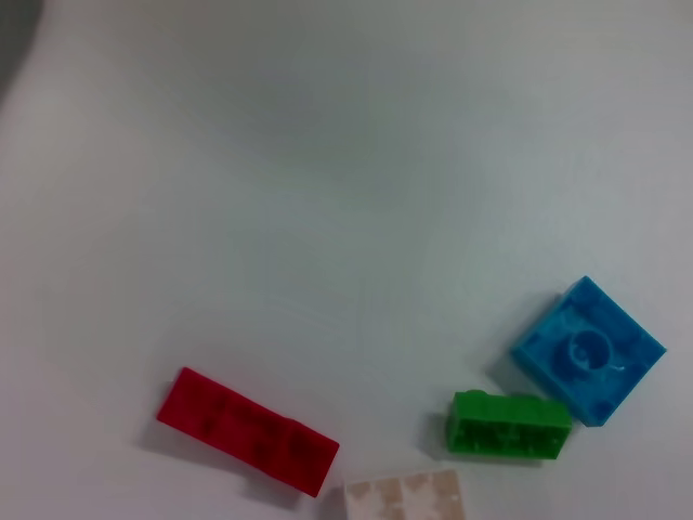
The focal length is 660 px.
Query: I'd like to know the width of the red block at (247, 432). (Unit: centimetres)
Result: 1.5 cm.
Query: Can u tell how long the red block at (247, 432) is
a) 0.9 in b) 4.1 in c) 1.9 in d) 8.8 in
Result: c
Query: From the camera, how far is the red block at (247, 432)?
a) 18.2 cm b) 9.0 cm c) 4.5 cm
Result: a
